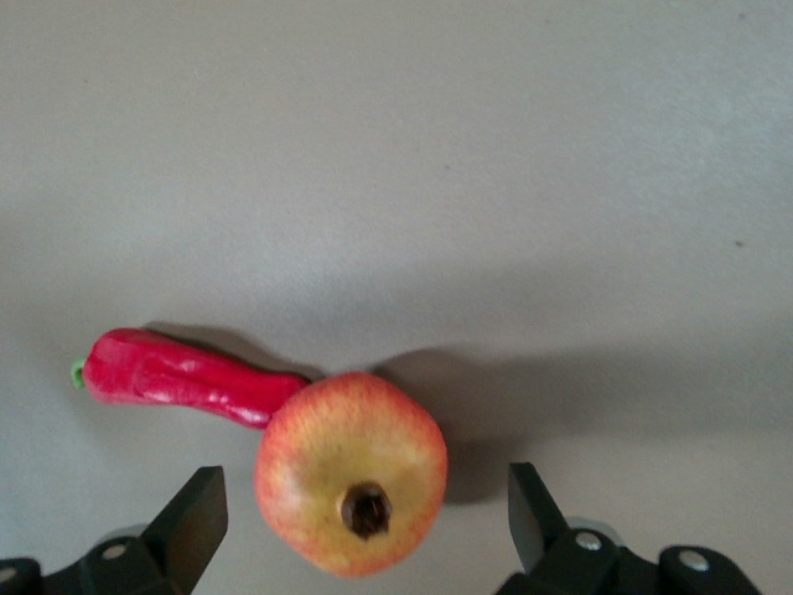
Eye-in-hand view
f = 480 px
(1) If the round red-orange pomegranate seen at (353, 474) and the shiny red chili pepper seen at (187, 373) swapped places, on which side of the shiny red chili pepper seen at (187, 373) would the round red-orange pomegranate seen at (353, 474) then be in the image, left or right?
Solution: Left.
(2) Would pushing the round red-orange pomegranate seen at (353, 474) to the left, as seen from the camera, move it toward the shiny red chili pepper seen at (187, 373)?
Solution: Yes.
